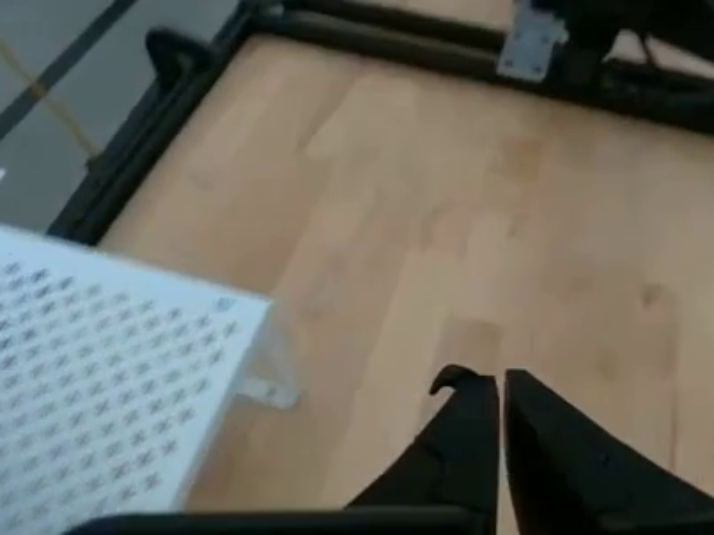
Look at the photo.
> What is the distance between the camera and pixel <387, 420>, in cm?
41.7 cm.
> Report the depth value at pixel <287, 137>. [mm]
582 mm.
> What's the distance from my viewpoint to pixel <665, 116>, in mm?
562 mm.
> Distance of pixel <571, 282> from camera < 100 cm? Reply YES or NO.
YES.
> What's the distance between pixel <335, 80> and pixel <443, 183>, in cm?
18.0 cm.
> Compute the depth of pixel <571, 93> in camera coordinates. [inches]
23.1 in.
